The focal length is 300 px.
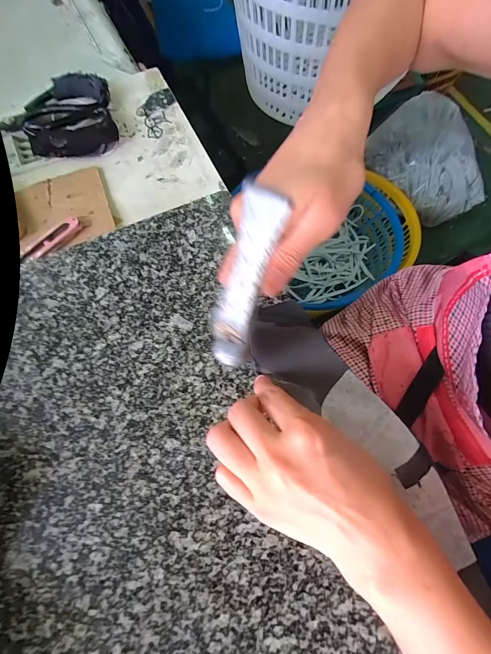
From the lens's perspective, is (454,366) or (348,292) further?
(348,292)

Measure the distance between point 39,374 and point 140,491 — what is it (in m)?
0.133

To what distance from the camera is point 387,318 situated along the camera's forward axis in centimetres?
39.8

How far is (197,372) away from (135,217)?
197 mm

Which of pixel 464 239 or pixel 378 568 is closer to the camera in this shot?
pixel 378 568

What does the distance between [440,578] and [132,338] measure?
268mm

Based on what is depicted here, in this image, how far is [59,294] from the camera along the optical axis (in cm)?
28.6

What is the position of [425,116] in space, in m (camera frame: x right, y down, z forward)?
(0.661, -0.772, 1.102)

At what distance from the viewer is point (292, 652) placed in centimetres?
20.3

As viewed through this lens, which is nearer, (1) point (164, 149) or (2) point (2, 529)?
(2) point (2, 529)

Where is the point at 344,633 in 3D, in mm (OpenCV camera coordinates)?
(68, 211, 207)

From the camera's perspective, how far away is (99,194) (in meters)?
0.342

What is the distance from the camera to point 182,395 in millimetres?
257

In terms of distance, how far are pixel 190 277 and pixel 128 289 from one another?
60 millimetres

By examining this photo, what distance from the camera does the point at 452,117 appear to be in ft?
3.602

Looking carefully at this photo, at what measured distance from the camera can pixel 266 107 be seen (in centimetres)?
79.6

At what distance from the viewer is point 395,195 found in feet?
3.228

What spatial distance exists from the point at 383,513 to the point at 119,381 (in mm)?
217

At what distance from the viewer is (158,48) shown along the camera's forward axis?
104.5 centimetres

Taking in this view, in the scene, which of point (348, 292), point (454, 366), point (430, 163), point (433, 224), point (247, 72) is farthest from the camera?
point (433, 224)

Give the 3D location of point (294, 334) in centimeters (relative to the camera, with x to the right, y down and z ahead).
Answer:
(4.4, 0.6, 26.5)

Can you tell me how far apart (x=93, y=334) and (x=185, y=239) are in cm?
12.8

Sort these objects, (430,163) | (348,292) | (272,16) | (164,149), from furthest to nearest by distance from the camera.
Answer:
(430,163) → (348,292) → (272,16) → (164,149)
